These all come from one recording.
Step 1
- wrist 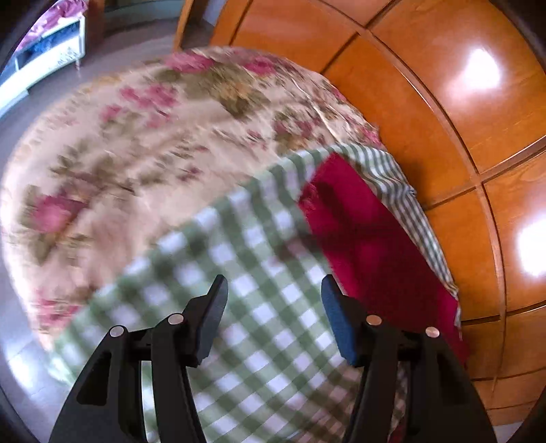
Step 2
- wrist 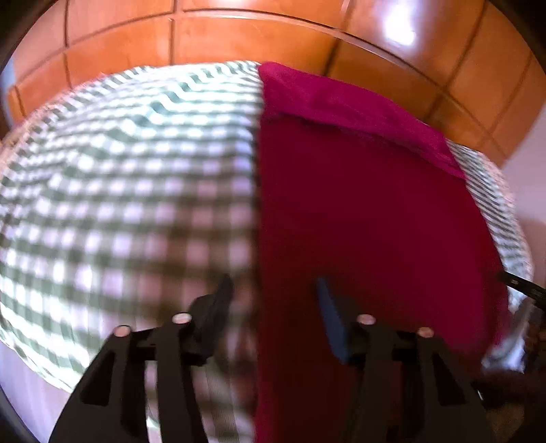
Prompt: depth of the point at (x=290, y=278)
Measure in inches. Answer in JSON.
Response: {"result_in": 5.1}

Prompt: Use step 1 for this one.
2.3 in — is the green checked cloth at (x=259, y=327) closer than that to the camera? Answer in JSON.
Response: {"result": false}

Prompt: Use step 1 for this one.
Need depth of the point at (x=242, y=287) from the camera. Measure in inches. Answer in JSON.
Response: {"result_in": 5.7}

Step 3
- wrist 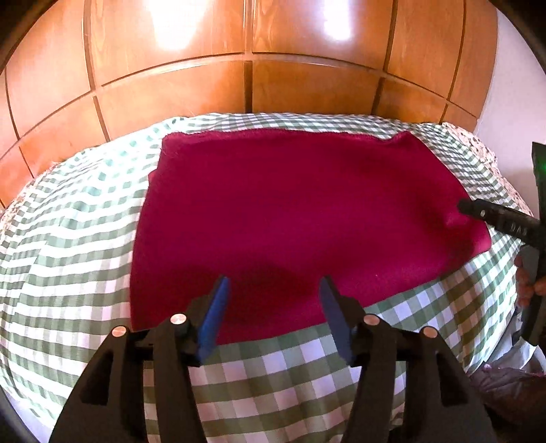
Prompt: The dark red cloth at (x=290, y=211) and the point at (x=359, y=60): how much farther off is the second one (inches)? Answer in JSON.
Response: {"result_in": 8.3}

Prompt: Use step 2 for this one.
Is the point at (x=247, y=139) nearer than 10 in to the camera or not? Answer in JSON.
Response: {"result": true}

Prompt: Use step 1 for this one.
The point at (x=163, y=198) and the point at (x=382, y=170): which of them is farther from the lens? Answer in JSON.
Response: {"result": "point at (x=382, y=170)"}

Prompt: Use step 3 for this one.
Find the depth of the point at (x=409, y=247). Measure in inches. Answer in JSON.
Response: {"result_in": 6.4}

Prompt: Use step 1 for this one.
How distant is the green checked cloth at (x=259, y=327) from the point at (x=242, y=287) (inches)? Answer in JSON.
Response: {"result_in": 1.3}

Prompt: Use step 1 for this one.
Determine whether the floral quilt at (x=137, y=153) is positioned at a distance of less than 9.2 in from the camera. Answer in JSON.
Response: {"result": true}

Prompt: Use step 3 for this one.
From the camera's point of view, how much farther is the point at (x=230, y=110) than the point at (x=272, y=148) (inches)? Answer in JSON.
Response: {"result_in": 8.8}

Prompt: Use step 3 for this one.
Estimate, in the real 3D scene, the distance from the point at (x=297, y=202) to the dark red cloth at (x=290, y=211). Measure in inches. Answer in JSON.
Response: {"result_in": 0.5}

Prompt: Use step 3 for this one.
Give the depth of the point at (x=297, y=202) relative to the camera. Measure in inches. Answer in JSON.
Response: {"result_in": 7.3}

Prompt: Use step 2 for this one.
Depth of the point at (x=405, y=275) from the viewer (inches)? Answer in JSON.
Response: {"result_in": 5.6}

